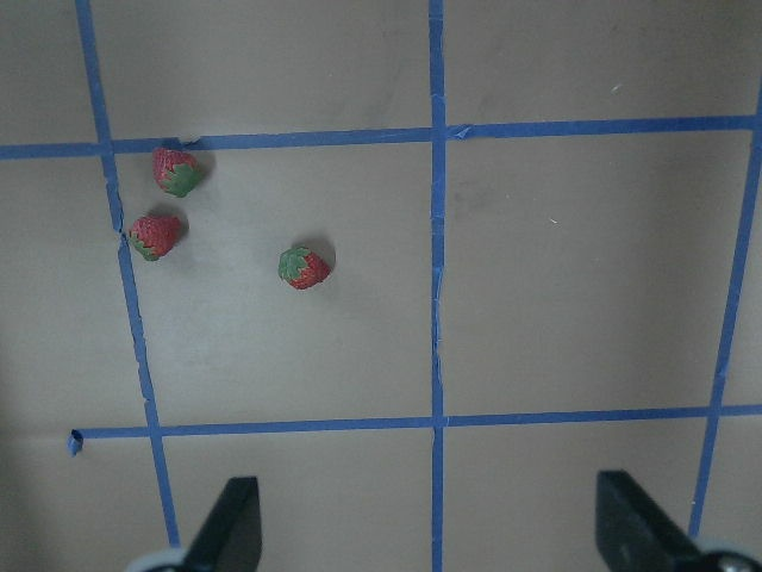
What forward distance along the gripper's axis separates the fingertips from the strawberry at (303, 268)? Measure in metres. 0.242
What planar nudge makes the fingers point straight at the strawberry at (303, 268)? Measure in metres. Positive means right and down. (-0.072, -0.047)
